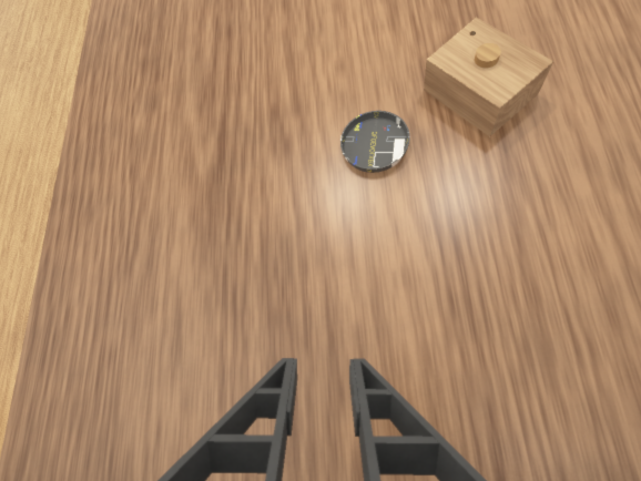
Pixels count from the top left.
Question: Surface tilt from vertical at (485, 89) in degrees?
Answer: 89

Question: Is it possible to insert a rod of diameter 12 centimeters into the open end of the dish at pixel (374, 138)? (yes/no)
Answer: No

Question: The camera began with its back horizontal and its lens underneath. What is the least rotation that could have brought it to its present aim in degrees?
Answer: 25

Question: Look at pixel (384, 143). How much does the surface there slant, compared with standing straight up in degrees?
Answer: 90

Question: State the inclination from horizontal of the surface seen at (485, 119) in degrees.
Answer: 90

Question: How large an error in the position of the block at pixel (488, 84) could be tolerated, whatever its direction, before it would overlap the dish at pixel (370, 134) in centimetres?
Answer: 4

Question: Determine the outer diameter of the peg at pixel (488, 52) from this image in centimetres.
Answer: 2

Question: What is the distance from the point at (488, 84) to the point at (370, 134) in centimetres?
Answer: 11

